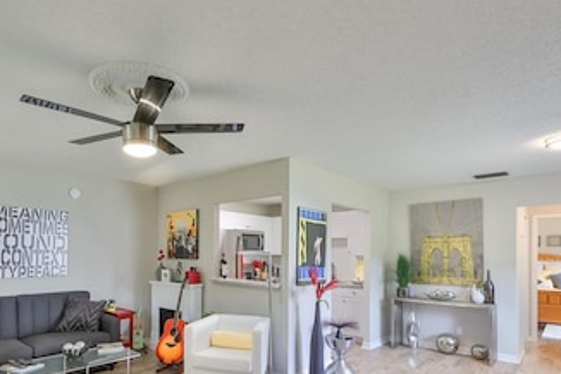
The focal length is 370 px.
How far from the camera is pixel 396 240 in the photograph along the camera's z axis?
20.3 ft

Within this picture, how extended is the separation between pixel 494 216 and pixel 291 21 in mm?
4750

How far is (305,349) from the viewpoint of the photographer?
404 cm

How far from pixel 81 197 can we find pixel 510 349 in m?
5.99

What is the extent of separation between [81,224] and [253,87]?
11.2 ft

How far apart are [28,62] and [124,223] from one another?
11.2ft

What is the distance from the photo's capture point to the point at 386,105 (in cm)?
284

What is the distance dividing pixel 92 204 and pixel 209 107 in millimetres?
2979

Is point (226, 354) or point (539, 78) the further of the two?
point (226, 354)

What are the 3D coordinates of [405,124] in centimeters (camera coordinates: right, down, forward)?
(92, -43, 324)

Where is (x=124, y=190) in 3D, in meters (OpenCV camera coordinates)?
(-2.31, 0.08, 5.14)

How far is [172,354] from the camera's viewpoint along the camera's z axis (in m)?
3.76

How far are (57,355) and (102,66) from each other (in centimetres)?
274

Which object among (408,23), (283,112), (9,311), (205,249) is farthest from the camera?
(205,249)

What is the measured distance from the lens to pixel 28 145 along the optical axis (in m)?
3.41

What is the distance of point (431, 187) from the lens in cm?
598

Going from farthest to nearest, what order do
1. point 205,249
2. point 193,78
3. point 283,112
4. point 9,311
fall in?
point 205,249 → point 9,311 → point 283,112 → point 193,78

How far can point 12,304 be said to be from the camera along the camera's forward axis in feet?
11.7

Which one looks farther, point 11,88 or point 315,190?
point 315,190

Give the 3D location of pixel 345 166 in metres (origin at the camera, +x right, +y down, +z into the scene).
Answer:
(0.67, -0.17, 4.55)

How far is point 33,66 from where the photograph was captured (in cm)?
203

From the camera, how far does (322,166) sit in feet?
14.9

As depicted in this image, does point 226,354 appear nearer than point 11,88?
No
